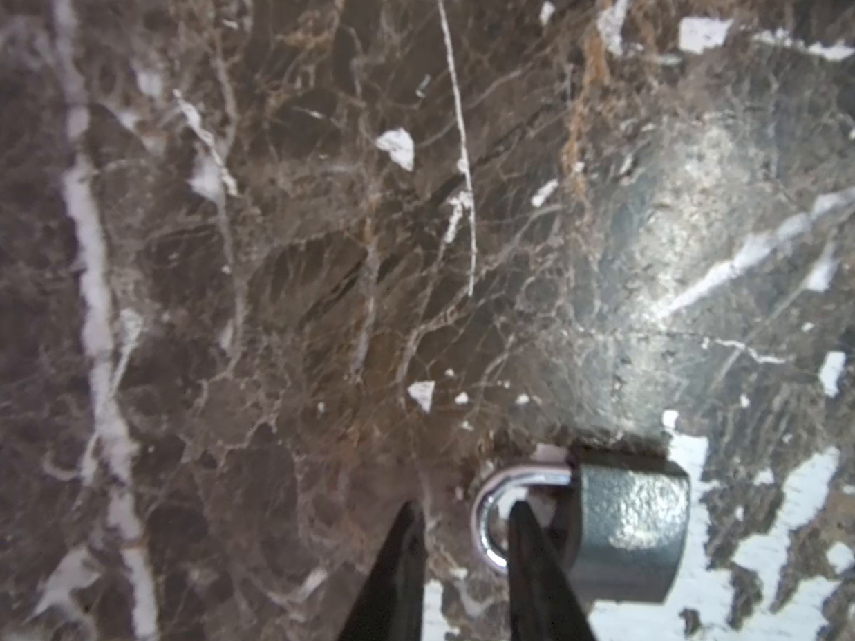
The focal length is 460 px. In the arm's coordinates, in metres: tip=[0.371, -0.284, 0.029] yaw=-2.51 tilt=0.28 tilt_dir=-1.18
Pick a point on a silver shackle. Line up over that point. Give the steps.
Silver shackle: at (484, 541)
Going straight down, the gripper lands at: (453, 469)
Error right in the picture ≈ 0.008 m
Error up in the picture ≈ -0.017 m
Picture right, in the arm's axes = (cos(yaw), sin(yaw)) = (cos(-2.51), sin(-2.51)) = (-0.807, -0.590)
Picture up, in the arm's axes = (-sin(yaw), cos(yaw)) = (0.590, -0.807)
Move = error right * picture right + error up * picture up = 0.008 * (-0.807, -0.590) + (-0.017) * (0.590, -0.807) = (-0.016, 0.009) m
Goal = tip + move = (0.371, -0.284) + (-0.016, 0.009) = (0.355, -0.275) m
Length of the move = sqrt((-0.016)^2 + 0.009^2) = 0.018 m
Lined up before moving (within 0.02 m)? 0.018 < 0.02, so yes
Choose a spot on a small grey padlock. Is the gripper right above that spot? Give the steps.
Small grey padlock: at (625, 523)
Going straight down, the gripper lands at: (453, 469)
Error right in the picture ≈ 0.040 m
Error up in the picture ≈ -0.008 m
Picture right, in the arm's axes = (cos(yaw), sin(yaw)) = (cos(-2.51), sin(-2.51)) = (-0.807, -0.590)
Picture up, in the arm's axes = (-sin(yaw), cos(yaw)) = (0.590, -0.807)
Move = error right * picture right + error up * picture up = 0.040 * (-0.807, -0.590) + (-0.008) * (0.590, -0.807) = (-0.037, -0.017) m
Goal = tip + move = (0.371, -0.284) + (-0.037, -0.017) = (0.334, -0.301) m
Length of the move = sqrt((-0.037)^2 + (-0.017)^2) = 0.041 m
Lined up (within 0.02 m)? 0.041 >= 0.02, so no
